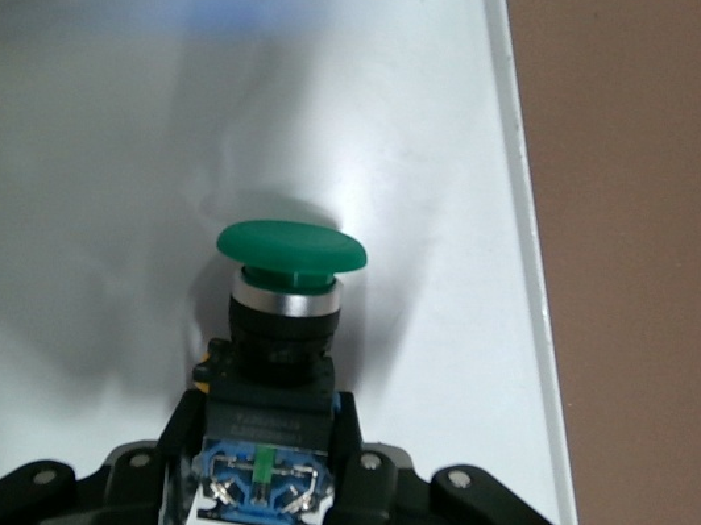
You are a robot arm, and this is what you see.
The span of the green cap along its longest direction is 3.6 cm.
